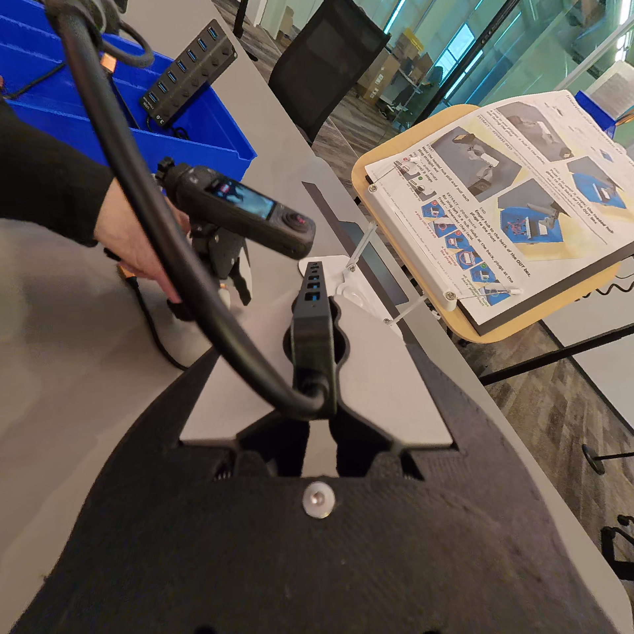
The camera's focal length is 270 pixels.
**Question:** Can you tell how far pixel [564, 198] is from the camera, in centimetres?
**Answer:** About 36.2 centimetres.

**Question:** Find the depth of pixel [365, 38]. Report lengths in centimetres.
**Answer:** Its depth is about 100.7 centimetres.

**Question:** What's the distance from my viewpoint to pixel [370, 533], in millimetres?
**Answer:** It's 45 millimetres away.

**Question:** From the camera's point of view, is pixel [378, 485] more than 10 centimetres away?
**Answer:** no

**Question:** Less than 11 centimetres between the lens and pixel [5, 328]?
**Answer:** no

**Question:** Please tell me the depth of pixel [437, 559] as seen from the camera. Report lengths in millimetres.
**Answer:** 43 millimetres from the camera.

